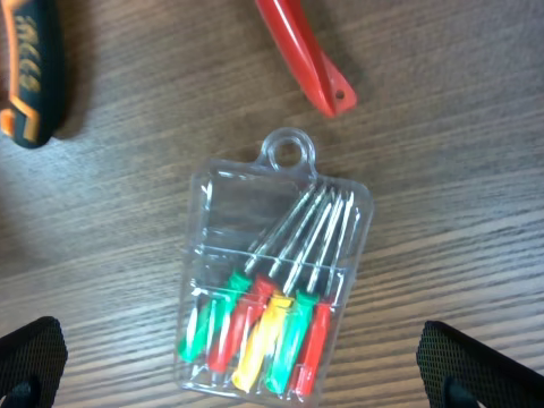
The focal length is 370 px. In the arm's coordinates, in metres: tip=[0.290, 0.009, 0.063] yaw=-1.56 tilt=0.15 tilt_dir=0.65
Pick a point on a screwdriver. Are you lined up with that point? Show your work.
Screwdriver: at (252, 304)
Where the gripper would land: (257, 229)
Gap right in the picture ≈ -0.001 m
Gap up in the picture ≈ -0.030 m
Picture right, in the arm's axes = (cos(yaw), sin(yaw)) = (cos(-1.56), sin(-1.56)) = (0.011, -1.000)
Picture up, in the arm's axes = (-sin(yaw), cos(yaw)) = (1.000, 0.011)
Move = gap right × picture right + gap up × picture up = -0.001 × (0.011, -1.000) + (-0.030) × (1.000, 0.011) = (-0.030, 0.001) m
Target = tip + move = (0.290, 0.009) + (-0.030, 0.001) = (0.260, 0.010) m
Distance to move = √((-0.030)² + 0.001²) = 0.030 m
Lined up (within 0.02 m)? 0.030 ≥ 0.02, so no
